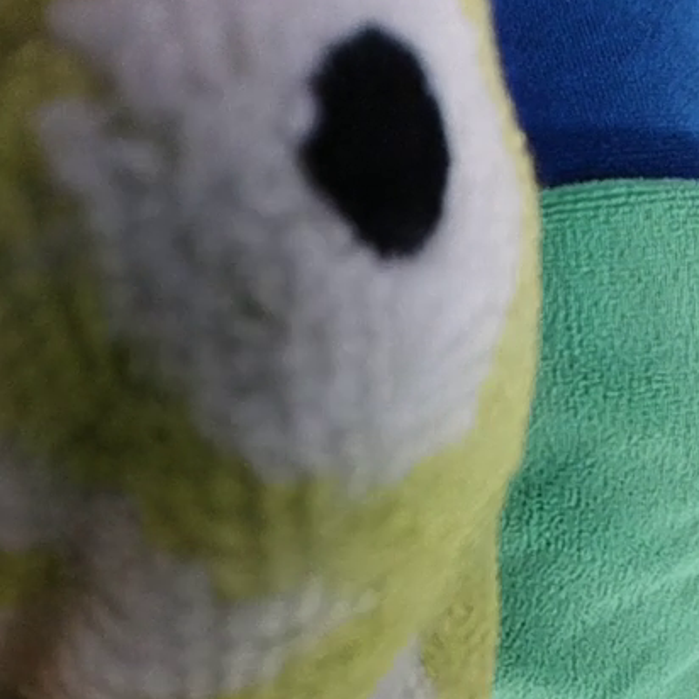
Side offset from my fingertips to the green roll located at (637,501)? Right by 2.6 in
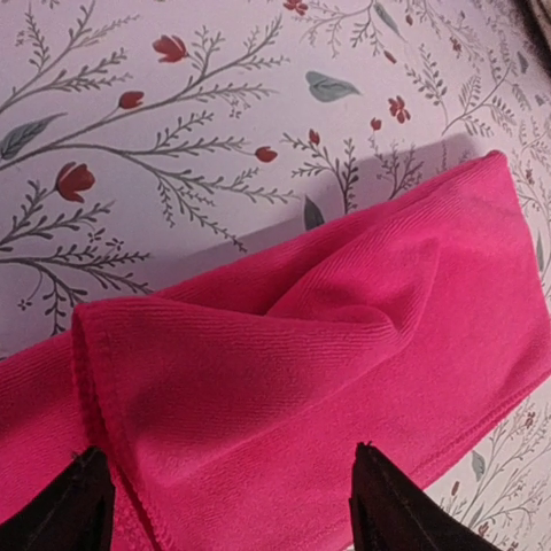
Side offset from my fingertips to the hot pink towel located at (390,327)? Right by 2.2 in
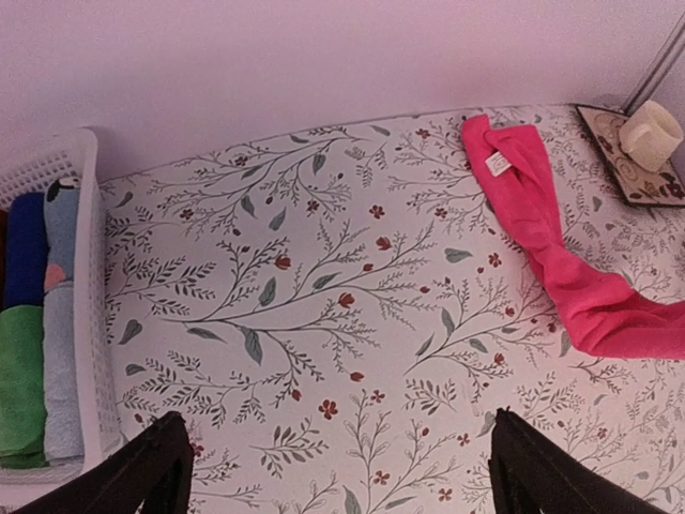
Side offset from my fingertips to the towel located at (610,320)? Right by 10.7 in
